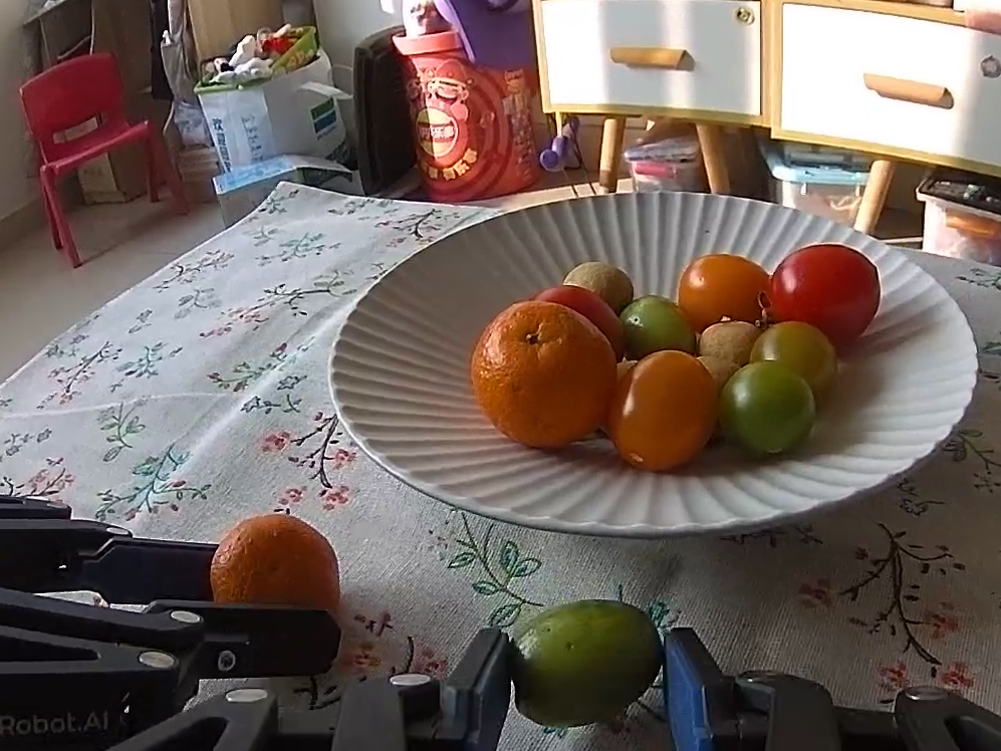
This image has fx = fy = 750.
<question>To place a cup beside the green fruit located at (592, 658) on the side away from the red tomato located at (827, 286), should it go left or right of the green fruit located at (592, 658) in the image?
[A] left [B] right</question>
<answer>A</answer>
<question>If the camera had to dodge the red tomato located at (827, 286), which way should it dodge, right or left?
[A] left [B] right</question>
<answer>A</answer>
<question>A robot reported the red tomato located at (827, 286) as the less distant object compared with the green fruit located at (592, 658). Was that report accurate?
[A] yes [B] no</question>
<answer>B</answer>
